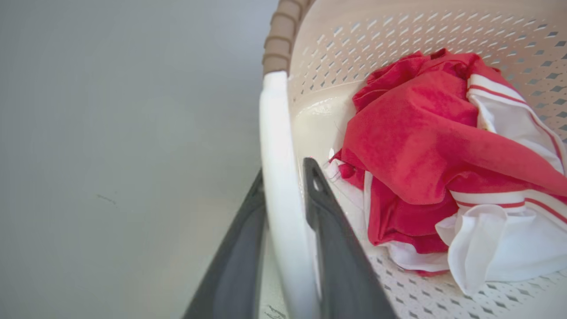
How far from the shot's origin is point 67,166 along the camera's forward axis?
254 mm

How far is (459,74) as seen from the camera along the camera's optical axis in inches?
7.23

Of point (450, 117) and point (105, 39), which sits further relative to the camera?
point (105, 39)

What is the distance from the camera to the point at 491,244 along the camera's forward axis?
0.432ft

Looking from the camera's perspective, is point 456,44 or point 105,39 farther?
point 105,39

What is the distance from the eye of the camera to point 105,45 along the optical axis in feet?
0.866

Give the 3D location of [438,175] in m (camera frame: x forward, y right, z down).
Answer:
(0.174, 0.127, 0.019)

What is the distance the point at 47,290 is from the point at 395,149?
41.5cm

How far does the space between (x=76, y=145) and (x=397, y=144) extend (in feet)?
1.155

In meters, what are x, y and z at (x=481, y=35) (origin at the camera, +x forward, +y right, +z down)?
(0.175, 0.169, -0.099)

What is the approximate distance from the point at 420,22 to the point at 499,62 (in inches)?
4.05

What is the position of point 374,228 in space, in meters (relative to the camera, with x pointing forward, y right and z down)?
(0.190, 0.082, 0.067)

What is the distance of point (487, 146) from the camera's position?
147 mm

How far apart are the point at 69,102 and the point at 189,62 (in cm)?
16.5

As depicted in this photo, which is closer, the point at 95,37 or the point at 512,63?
the point at 512,63

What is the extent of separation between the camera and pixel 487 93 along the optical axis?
169mm

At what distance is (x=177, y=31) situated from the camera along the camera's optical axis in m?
0.254

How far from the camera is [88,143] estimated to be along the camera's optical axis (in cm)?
25.3

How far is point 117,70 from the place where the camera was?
0.259 meters

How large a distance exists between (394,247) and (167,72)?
30.1 cm

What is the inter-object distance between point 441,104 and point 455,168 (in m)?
0.052
